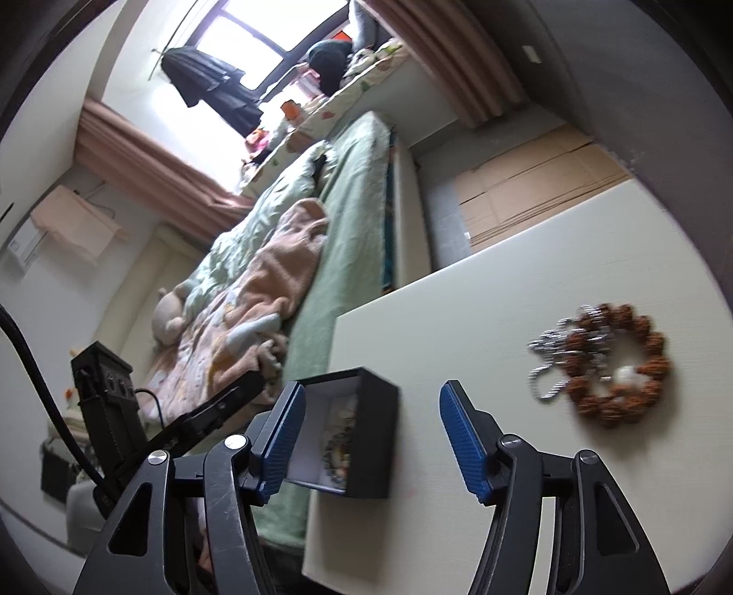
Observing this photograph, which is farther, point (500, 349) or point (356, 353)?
point (356, 353)

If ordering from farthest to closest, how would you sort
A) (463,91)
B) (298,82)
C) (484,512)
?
(298,82)
(463,91)
(484,512)

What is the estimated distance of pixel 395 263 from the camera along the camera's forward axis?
27.22 inches

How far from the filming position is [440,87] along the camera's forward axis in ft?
3.422

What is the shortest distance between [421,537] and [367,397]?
0.440 ft

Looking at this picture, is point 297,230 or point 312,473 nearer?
point 312,473

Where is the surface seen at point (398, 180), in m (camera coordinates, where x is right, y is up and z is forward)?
(0.107, 0.509, 0.975)

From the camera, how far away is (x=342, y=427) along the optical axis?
0.947 feet

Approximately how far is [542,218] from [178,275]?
8.198 ft

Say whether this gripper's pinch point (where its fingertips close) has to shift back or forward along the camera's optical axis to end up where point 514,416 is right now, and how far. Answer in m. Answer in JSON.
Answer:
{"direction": "forward", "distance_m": 0.057}

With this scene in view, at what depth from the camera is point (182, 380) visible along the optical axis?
880mm

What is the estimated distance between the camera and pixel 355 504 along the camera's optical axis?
23.3 centimetres

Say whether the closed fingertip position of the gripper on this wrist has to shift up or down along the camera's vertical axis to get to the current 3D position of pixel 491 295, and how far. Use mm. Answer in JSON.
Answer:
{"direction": "up", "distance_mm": 55}

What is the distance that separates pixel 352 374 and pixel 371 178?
0.693m

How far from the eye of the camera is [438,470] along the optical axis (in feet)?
0.670

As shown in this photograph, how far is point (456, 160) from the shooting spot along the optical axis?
4.108 feet

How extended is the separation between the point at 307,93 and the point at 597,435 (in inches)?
101.87

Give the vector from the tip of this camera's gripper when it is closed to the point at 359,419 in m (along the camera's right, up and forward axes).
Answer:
(-0.010, -0.049, 0.092)

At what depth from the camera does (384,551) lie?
0.184 m

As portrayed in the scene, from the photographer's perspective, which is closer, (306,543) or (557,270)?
(557,270)

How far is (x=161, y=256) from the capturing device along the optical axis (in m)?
1.916

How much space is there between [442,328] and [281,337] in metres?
0.299

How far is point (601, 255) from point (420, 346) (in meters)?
0.204

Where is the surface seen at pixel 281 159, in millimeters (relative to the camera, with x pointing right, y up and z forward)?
(-579, 1021, 1585)

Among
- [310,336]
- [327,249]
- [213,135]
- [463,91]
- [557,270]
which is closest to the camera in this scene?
[557,270]

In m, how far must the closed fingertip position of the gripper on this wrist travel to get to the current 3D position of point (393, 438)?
0.143

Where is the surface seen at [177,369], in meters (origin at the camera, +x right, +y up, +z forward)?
(-0.899, -0.252, 1.077)
